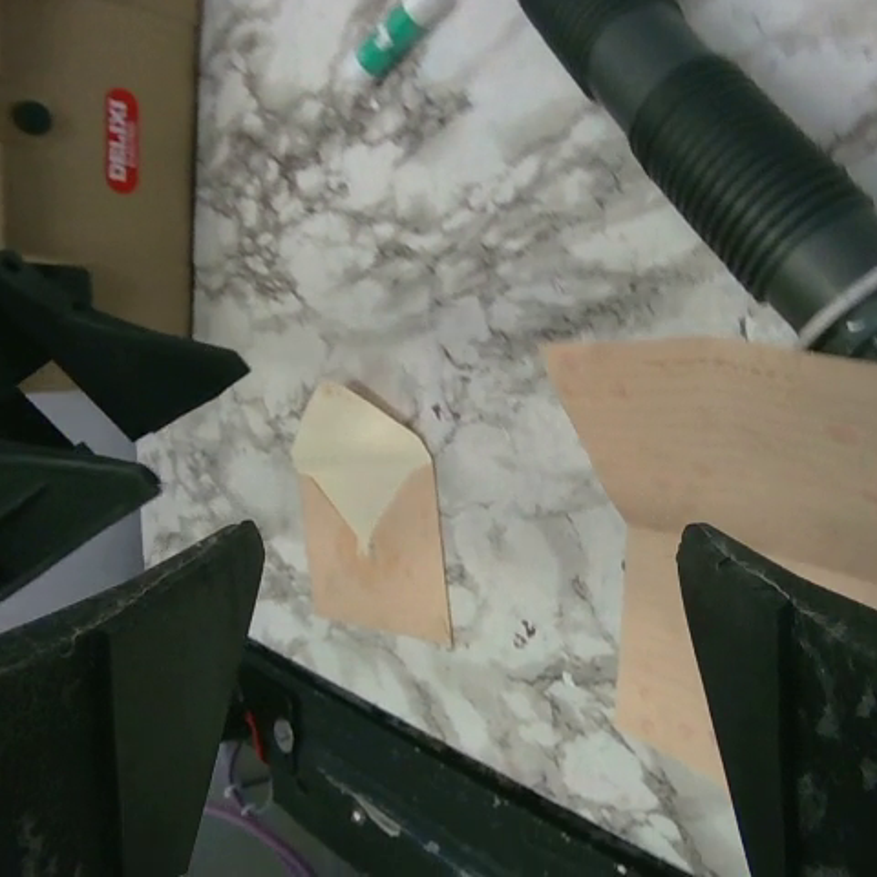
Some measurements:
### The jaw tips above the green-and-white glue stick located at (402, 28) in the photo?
No.

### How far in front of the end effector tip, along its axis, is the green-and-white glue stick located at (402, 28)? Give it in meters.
0.354 m.

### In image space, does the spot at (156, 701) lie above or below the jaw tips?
Below.

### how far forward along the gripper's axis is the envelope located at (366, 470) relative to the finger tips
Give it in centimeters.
21.9 cm.

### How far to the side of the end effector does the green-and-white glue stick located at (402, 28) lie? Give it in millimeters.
Left by 44 mm.

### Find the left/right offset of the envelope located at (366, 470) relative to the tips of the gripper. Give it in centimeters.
Left by 8.0 cm.

